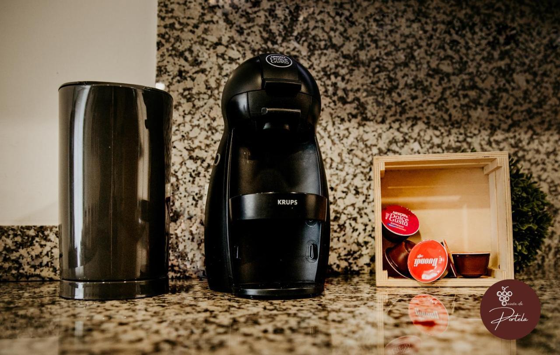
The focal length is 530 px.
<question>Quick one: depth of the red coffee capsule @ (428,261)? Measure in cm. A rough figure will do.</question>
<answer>Roughly 66 cm from the viewpoint.</answer>
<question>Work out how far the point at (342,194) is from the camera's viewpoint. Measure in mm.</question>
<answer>I'd estimate 807 mm.</answer>
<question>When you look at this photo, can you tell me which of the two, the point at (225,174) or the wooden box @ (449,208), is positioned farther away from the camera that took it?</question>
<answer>the wooden box @ (449,208)</answer>
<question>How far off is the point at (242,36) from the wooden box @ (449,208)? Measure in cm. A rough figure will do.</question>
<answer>That's roughly 40 cm.</answer>
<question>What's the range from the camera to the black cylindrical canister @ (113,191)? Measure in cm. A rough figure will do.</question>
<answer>It's 57 cm away.</answer>
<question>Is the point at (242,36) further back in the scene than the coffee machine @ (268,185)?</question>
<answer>yes</answer>
